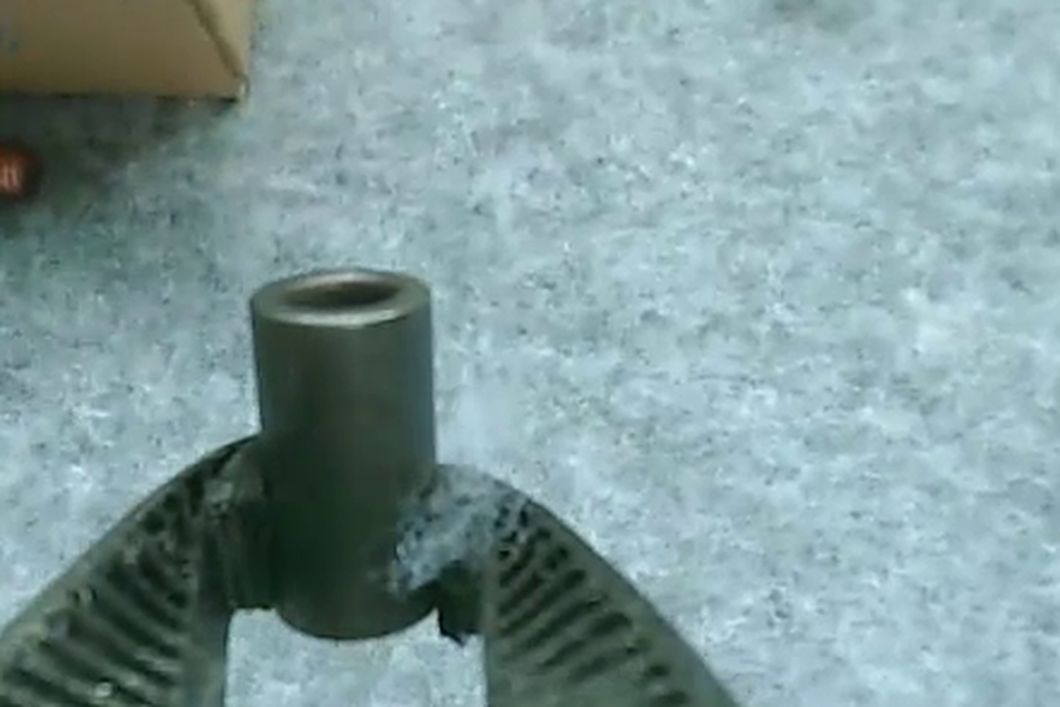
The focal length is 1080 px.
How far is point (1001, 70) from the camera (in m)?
0.182
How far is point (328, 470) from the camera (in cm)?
10.9
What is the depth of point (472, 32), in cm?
19.3
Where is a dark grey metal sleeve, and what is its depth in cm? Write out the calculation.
Location: (340, 337)
Opposite edges: (253, 454), (433, 454)
Apparent span = 433 - 253 = 180 px
Physical span: about 1.9 cm
Distance = focal length * physical span / apparent span = 1080 * 1.9 / 180 = 11.4 cm
